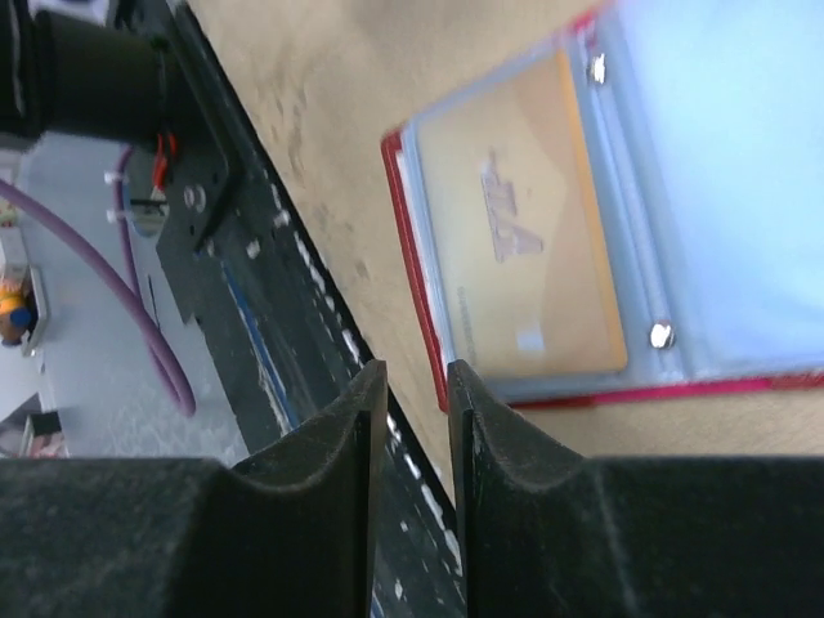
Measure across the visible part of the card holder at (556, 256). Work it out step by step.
Actual size ≈ 10.3 cm
Edges: (566, 32), (640, 396)
Apparent size = √((640 - 566)² + (396 - 32)²) = 371 px
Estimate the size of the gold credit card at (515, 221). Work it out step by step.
Actual size ≈ 9.2 cm
Edges: (490, 90), (546, 375)
Apparent size = √((546 - 490)² + (375 - 90)²) = 290 px
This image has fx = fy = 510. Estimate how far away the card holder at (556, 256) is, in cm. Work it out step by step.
Distance from the camera = focal length · actual size / apparent size = 510 · 10.3 / 371 = 14.2 cm
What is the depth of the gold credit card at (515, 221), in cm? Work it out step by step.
Distance from the camera = focal length · actual size / apparent size = 510 · 9.2 / 290 = 16.2 cm
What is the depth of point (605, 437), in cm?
14.4
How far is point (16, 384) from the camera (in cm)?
70.5
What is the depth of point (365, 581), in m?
0.094
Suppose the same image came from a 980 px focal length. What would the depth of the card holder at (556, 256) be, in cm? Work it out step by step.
Distance from the camera = focal length · actual size / apparent size = 980 · 10.3 / 371 = 27.2 cm
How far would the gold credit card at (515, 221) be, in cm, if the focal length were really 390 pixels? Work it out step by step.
Distance from the camera = focal length · actual size / apparent size = 390 · 9.2 / 290 = 12.4 cm
